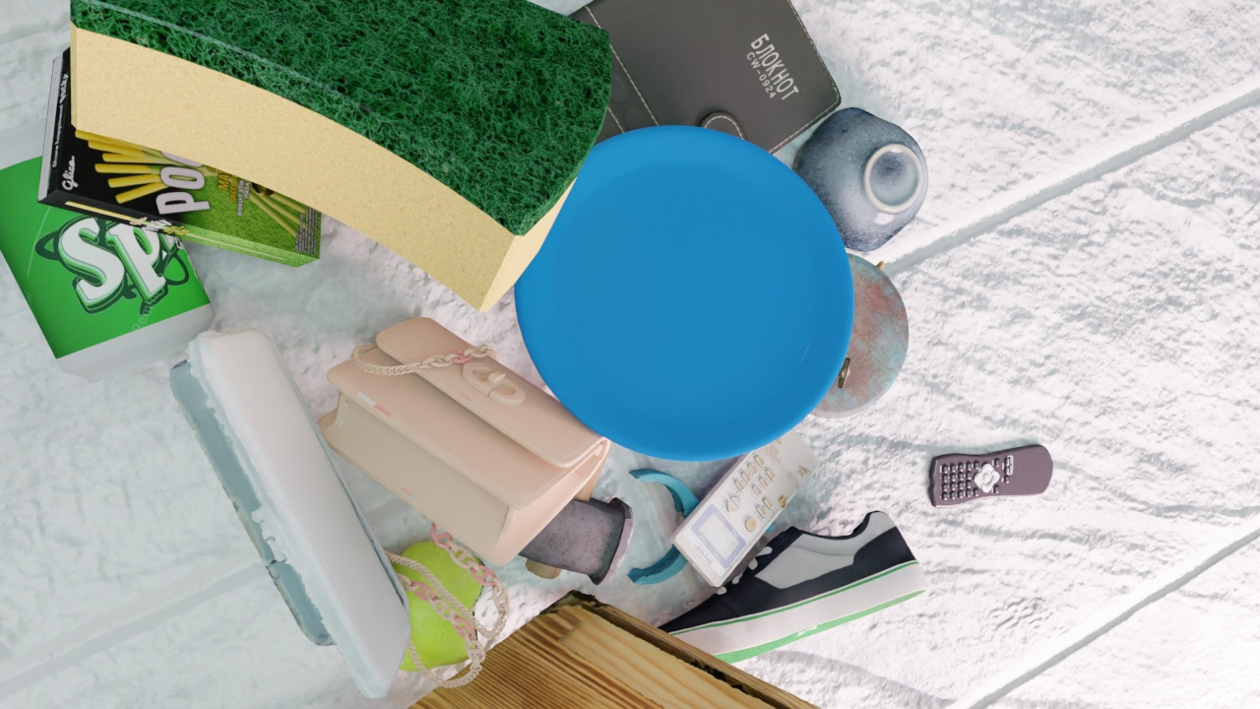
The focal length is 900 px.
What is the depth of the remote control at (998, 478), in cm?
77.6
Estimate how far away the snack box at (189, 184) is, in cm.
51.8
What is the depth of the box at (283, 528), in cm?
51.7
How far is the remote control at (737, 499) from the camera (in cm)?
68.4
